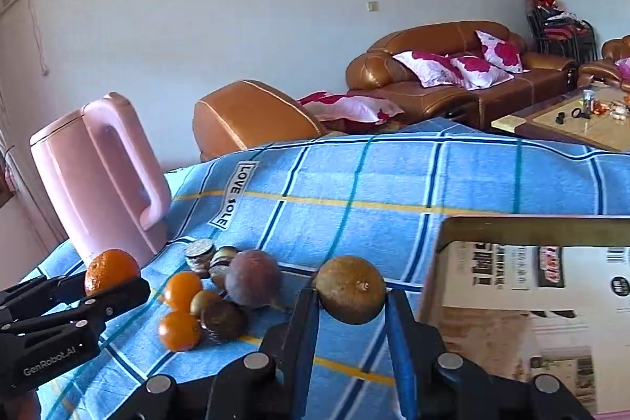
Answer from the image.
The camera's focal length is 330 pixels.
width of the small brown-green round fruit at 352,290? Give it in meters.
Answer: 0.029 m
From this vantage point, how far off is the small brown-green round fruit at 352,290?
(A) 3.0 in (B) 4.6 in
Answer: (B) 4.6 in
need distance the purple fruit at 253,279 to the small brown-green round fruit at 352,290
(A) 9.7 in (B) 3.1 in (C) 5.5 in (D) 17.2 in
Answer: (C) 5.5 in
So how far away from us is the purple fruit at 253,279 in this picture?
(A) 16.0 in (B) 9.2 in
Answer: (B) 9.2 in
